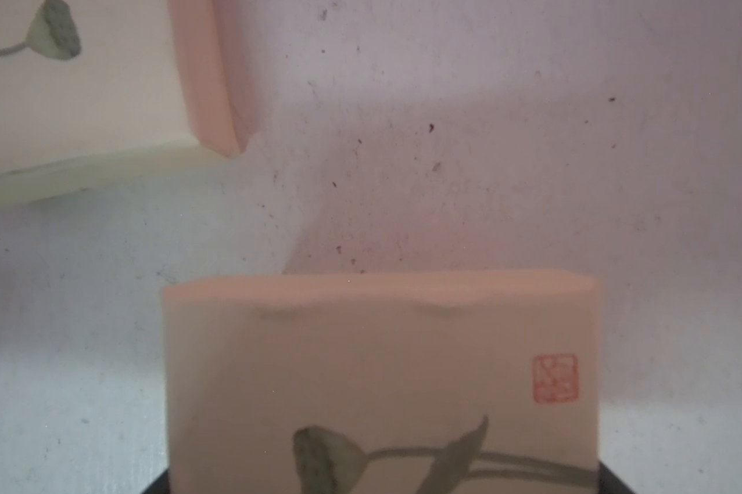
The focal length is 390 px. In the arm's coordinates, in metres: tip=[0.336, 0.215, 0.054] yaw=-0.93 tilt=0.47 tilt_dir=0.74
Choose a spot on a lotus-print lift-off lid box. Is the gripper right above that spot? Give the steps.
Lotus-print lift-off lid box: pixel (366, 465)
Spot straight below the gripper: (389, 468)
Error right in the picture ≈ -0.005 m
Error up in the picture ≈ 0.007 m
Picture right, in the arm's axes = (cos(yaw), sin(yaw)) = (cos(-0.93), sin(-0.93)) = (0.598, -0.802)
Picture up, in the arm's axes = (-sin(yaw), cos(yaw)) = (0.802, 0.598)
Move = error right · picture right + error up · picture up = -0.005 · (0.598, -0.802) + 0.007 · (0.802, 0.598) = (0.003, 0.008) m
Target = tip + move = (0.336, 0.215) + (0.003, 0.008) = (0.339, 0.223) m
Length of the move = √(0.003² + 0.008²) = 0.009 m
Lined up (within 0.02 m)? 0.009 < 0.02, so yes
